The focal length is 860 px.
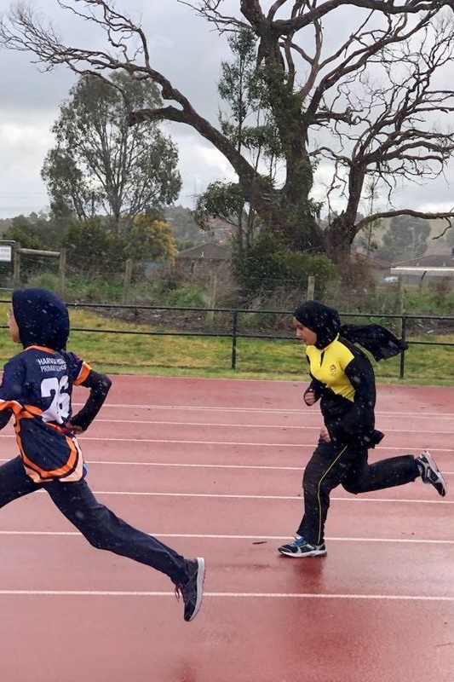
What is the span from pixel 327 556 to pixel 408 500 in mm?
1891

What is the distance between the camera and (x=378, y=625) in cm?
453

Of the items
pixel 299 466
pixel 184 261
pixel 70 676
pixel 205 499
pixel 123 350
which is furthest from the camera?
pixel 184 261

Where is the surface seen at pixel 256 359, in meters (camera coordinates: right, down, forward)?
(0.64, 0.39, 18.36)

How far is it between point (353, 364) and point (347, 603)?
1385 mm

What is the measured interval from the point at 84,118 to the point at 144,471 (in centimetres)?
4221

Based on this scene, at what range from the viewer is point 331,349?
526cm

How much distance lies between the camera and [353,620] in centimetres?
459

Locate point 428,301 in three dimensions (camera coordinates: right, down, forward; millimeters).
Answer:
(5741, -1131, 24500)

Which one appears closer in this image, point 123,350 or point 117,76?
point 123,350

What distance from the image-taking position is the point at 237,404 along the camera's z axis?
42.1ft

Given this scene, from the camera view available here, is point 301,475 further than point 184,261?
No

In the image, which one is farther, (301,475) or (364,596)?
(301,475)

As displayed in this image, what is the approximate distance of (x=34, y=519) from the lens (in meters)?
6.32

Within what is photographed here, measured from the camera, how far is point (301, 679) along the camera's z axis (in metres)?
3.88

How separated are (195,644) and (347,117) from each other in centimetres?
2413

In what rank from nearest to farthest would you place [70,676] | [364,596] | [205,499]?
[70,676]
[364,596]
[205,499]

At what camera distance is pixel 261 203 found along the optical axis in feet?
81.9

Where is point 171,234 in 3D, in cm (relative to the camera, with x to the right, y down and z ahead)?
(-374, -723, 5800)

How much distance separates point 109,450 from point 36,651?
5.03 metres

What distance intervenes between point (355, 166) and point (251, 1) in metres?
5.91

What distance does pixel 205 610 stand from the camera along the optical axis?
184 inches

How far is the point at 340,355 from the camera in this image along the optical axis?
5.23 meters
